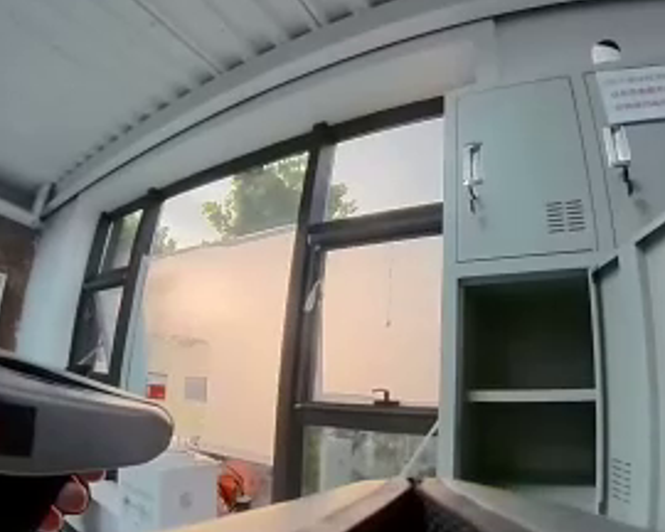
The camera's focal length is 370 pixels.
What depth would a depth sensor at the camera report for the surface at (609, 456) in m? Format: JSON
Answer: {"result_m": 0.41}
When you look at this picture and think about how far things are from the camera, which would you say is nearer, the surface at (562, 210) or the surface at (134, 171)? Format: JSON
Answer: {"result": "surface at (562, 210)"}
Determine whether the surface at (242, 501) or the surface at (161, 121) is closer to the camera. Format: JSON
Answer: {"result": "surface at (242, 501)"}
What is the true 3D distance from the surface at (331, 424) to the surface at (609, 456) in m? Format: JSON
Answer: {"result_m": 1.19}
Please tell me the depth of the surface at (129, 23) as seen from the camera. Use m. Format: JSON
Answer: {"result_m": 1.87}
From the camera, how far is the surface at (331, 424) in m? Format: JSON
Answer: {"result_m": 1.47}
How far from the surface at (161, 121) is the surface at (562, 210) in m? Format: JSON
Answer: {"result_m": 2.64}
